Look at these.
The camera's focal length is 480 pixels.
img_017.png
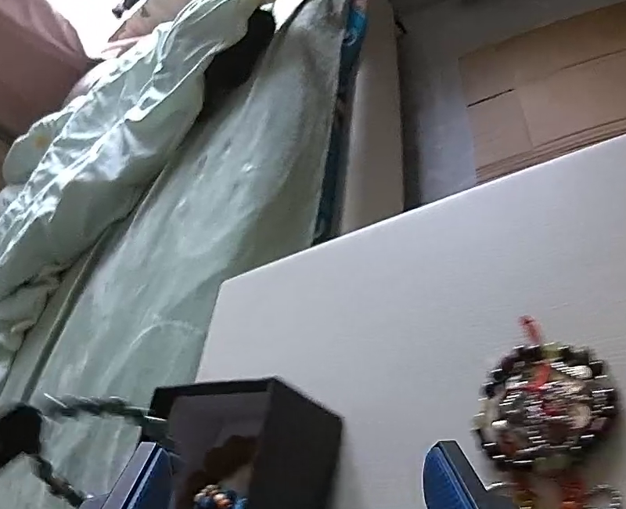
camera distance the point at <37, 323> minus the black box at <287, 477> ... 0.58 m
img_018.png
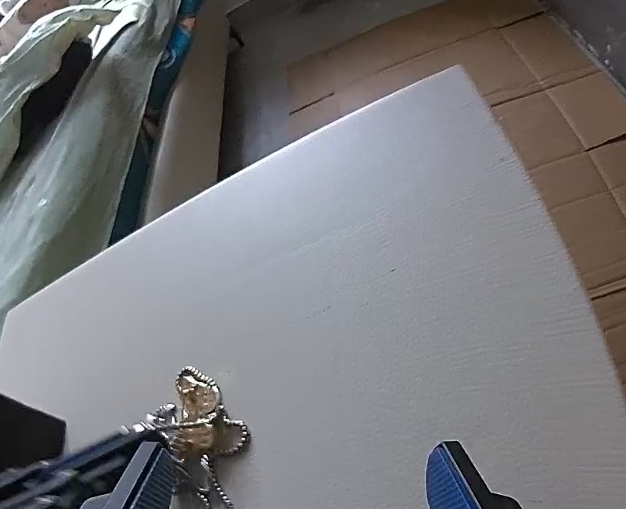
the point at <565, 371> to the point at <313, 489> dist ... 0.10 m
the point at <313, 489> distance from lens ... 0.17 m
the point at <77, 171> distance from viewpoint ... 0.58 m
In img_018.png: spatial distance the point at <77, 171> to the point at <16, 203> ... 0.10 m
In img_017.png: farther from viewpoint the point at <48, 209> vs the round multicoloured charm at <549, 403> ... The point at <48, 209>
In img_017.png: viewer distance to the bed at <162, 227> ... 0.59 m
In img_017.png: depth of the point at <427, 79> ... 1.25 m
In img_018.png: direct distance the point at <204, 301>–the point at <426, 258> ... 0.12 m
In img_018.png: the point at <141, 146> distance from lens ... 0.77 m
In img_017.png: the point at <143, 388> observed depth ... 0.40 m
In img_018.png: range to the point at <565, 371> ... 0.14 m
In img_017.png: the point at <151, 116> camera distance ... 0.71 m
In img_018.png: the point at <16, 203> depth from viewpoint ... 0.57 m
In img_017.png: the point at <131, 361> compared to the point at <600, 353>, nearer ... The point at <600, 353>
